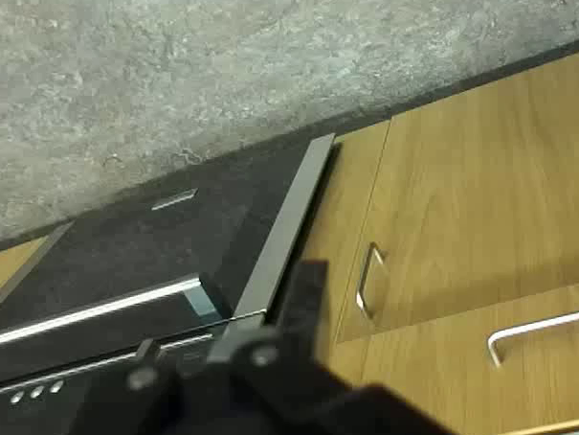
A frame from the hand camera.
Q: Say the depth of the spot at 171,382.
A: 11.2cm
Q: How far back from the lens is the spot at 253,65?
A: 130.1cm
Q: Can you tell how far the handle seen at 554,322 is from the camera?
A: 53.5cm
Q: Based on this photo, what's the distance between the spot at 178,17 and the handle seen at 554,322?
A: 95.8cm
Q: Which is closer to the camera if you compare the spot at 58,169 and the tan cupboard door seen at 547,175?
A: the tan cupboard door seen at 547,175
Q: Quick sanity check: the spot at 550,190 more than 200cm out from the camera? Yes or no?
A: no
